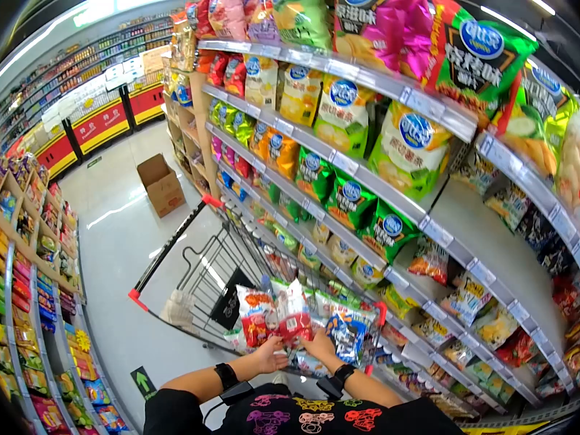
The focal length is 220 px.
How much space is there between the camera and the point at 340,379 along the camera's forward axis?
0.41m

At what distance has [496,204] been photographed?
1.647 ft

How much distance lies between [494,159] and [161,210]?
217.6 cm

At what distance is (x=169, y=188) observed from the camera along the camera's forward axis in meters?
1.78

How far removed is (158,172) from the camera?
6.302ft

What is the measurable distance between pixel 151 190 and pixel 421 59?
76.43 inches

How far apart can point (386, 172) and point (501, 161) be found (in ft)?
0.96

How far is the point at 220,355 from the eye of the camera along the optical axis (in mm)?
1201

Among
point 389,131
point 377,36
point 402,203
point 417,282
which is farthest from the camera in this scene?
point 417,282

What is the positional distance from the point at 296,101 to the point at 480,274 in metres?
0.73

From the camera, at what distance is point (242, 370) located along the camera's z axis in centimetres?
39.0

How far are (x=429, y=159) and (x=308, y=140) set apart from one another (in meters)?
0.36

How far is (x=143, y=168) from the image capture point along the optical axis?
177.9 centimetres

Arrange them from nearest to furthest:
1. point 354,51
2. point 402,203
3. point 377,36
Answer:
point 377,36, point 354,51, point 402,203

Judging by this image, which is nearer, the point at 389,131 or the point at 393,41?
the point at 393,41

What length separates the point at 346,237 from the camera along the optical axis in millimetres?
754

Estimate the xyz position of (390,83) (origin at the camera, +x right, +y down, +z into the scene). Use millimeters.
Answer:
(208, -280, 370)

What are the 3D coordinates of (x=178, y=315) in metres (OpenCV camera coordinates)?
(-0.345, 0.301, 0.581)

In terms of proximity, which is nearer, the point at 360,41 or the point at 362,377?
the point at 360,41

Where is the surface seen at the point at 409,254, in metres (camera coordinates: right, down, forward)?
(0.404, 0.127, 0.671)

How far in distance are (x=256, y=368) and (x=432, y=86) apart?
0.69 m

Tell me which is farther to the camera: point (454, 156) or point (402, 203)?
point (454, 156)

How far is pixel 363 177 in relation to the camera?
563 mm
